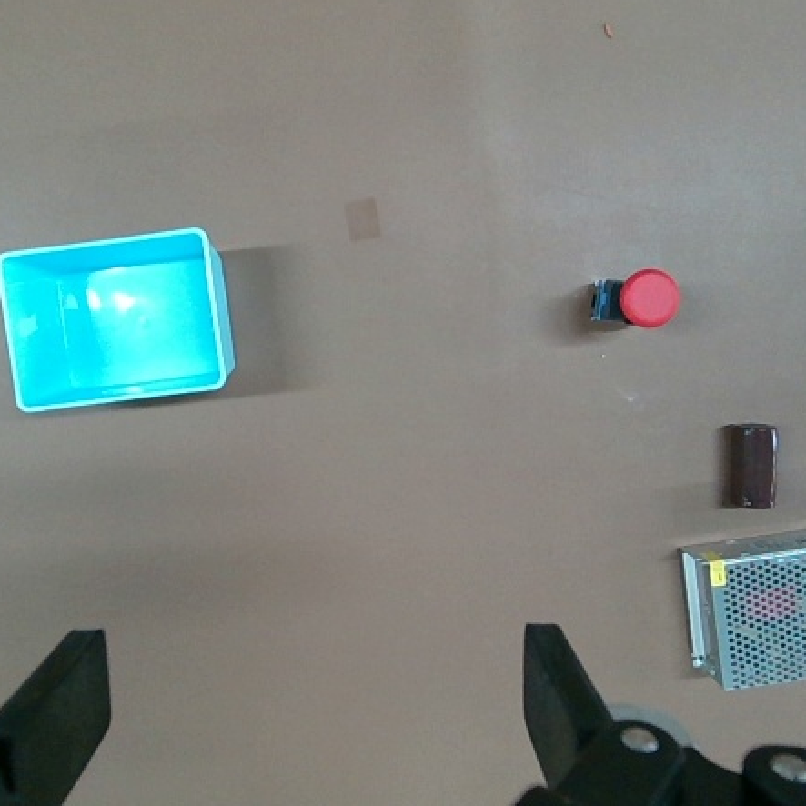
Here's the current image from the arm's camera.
> Forward gap along the approach axis between gripper tips and the red button? Report lengths in cm. Return JSON.
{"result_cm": 31.1}
> The red button sideways from the fingers: how far? Report lengths in cm. Return JSON. Count left as positive.
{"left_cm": -20.1}
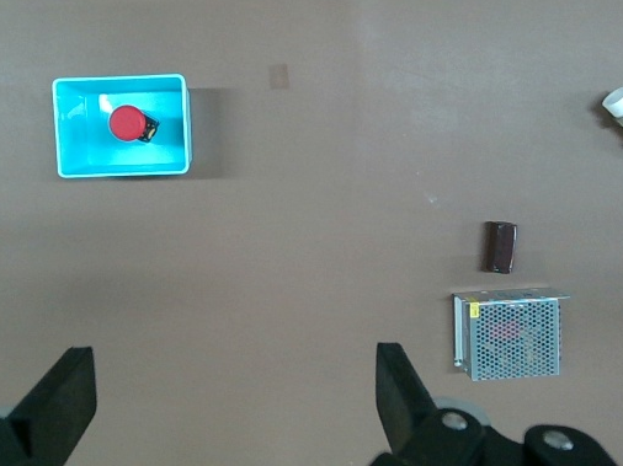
> Forward gap along the approach axis between gripper tips and the red button? Report lengths in cm. Return JSON.
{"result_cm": 36.1}
> The red button sideways from the fingers: how far? Report lengths in cm. Return JSON. Count left as positive.
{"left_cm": 14.5}
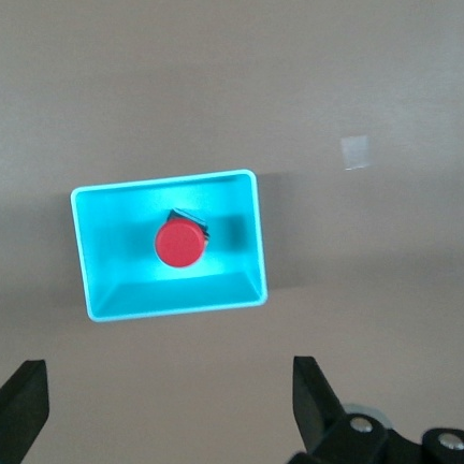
> Forward gap along the approach axis between gripper tips and the red button? Report lengths in cm. Return JSON.
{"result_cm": 16.6}
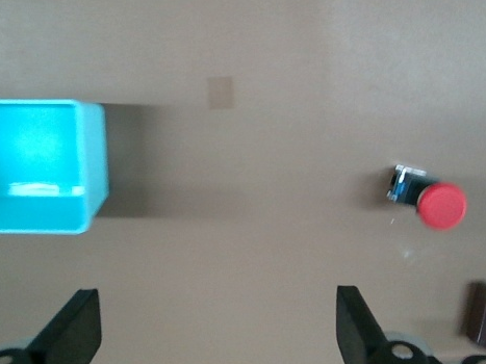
> Forward gap along the approach axis between gripper tips and the red button? Report lengths in cm. Return JSON.
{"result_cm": 16.6}
